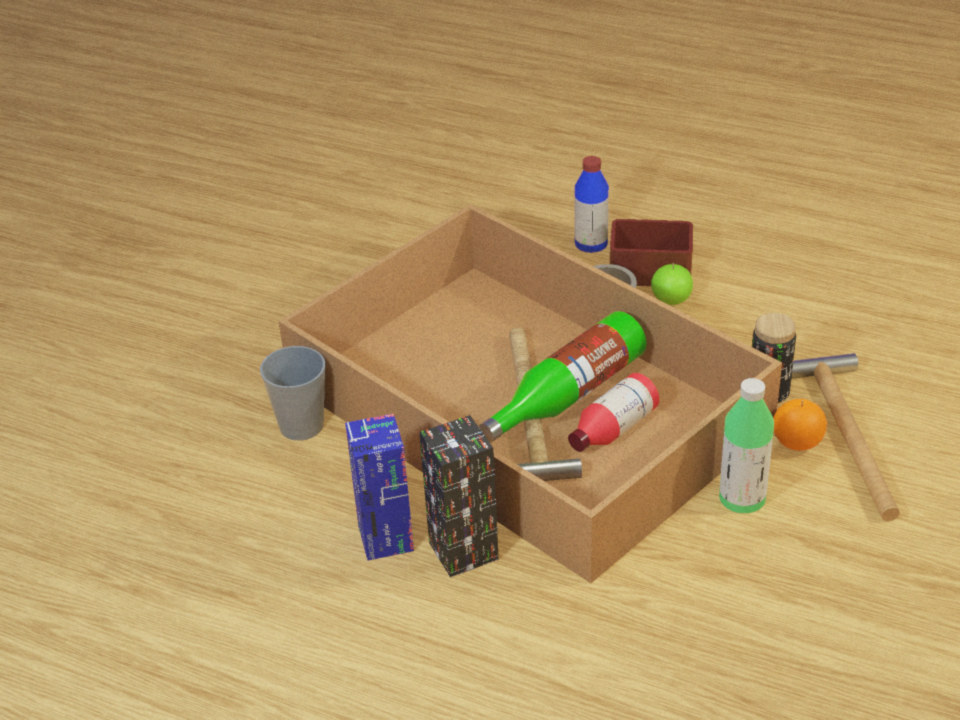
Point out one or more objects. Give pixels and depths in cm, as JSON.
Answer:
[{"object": "bottle", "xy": [746, 451], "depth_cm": 200.6}]

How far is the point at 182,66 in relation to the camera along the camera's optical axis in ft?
10.169

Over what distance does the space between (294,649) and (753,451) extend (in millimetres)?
638

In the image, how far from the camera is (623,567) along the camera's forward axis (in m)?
2.012

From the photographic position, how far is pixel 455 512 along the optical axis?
6.368ft

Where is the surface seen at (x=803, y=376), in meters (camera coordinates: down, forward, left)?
(0.024, 2.279, -0.476)

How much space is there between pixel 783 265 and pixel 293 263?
802 millimetres

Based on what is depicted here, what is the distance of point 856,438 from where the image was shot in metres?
2.146

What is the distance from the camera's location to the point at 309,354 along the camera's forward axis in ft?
7.259

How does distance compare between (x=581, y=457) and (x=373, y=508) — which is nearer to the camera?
(x=373, y=508)

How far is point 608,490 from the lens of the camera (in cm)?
211.8

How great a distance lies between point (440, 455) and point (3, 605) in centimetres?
61.3

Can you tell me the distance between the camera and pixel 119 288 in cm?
252.9

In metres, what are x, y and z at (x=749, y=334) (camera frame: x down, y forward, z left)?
(-0.039, 2.372, -0.413)

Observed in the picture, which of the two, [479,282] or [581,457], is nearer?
[581,457]

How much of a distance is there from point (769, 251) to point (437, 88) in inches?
31.42

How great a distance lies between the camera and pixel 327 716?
72.70 inches

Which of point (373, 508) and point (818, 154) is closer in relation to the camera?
point (373, 508)
